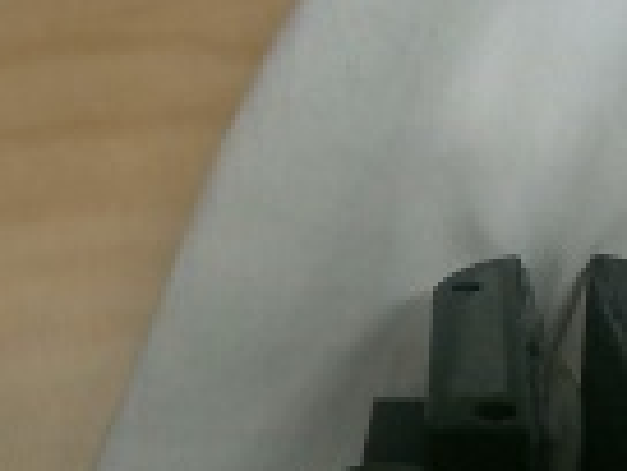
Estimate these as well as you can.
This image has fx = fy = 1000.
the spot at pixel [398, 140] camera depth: 12.8 cm
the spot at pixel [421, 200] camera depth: 12.4 cm
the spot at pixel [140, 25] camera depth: 15.0 cm
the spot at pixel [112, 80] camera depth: 14.6 cm
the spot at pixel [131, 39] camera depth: 14.9 cm
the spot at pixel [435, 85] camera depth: 13.2 cm
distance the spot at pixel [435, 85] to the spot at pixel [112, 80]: 4.5 cm
